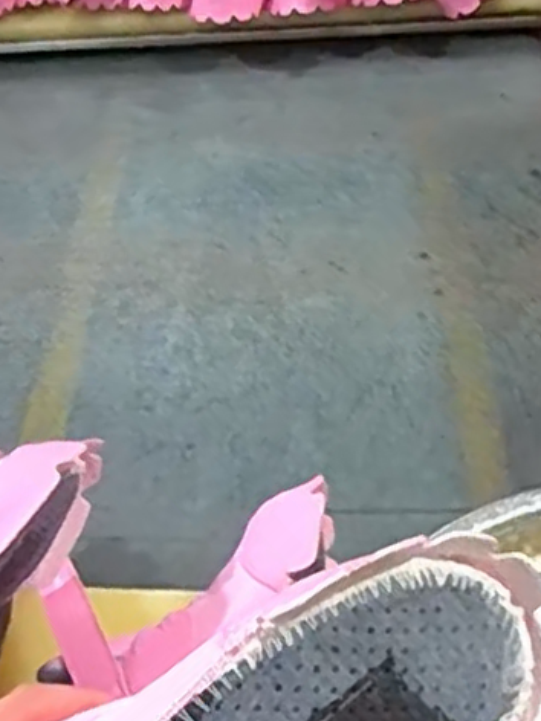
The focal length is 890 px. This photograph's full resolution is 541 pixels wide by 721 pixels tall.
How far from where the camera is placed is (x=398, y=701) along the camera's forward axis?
26.6 centimetres

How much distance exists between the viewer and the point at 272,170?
3.152 feet

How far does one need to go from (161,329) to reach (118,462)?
0.150m

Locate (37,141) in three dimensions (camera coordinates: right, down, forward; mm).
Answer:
(-275, -259, 1025)

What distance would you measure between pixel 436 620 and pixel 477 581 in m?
0.021

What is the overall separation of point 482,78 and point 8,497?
2.778ft

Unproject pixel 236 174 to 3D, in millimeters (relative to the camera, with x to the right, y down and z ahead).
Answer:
(-38, -202, 962)

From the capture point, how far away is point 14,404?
75.0 cm

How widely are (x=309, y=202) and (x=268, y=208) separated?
0.141ft

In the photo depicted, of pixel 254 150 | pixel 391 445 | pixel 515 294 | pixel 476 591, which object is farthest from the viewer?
pixel 254 150

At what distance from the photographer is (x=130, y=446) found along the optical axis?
713 mm

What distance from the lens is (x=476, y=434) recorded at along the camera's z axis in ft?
2.325

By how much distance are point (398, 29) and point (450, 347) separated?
51.4 centimetres

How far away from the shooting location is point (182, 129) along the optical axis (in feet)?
3.362

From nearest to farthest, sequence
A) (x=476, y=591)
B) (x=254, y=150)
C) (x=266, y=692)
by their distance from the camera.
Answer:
(x=266, y=692) → (x=476, y=591) → (x=254, y=150)

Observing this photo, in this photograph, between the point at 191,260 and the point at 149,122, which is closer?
the point at 191,260

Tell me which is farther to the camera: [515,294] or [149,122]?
[149,122]

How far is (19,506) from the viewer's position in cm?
40.6

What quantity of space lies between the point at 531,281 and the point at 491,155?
0.196m

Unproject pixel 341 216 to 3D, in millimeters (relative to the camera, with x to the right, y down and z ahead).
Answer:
(71, -145, 897)

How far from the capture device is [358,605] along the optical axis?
26.7cm

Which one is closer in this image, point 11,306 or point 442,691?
point 442,691

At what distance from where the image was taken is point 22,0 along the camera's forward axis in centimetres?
112.2
